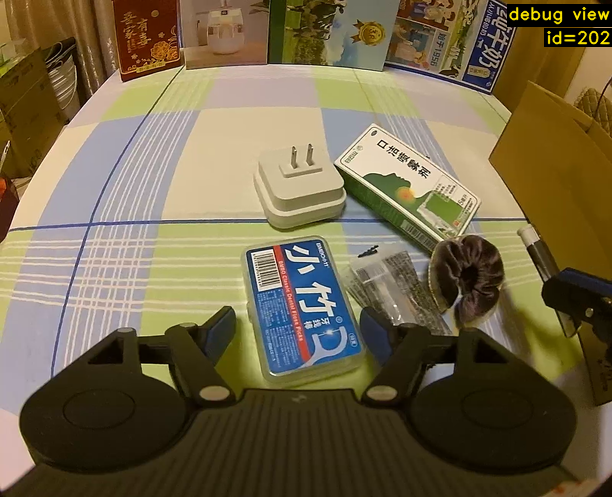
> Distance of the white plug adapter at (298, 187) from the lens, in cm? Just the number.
19.9
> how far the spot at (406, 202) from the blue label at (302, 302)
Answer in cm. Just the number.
11.2
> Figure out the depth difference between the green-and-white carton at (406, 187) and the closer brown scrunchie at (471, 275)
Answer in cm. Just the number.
3.5
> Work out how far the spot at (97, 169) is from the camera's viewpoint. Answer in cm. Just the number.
23.3
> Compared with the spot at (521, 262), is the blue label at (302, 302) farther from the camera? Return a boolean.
false
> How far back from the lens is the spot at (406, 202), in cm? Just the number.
19.8
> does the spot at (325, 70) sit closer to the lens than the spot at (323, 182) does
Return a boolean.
false
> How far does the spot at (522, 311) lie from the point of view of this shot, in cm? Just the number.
18.5
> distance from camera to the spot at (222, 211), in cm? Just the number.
21.7
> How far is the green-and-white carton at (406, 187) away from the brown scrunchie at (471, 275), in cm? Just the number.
8.1
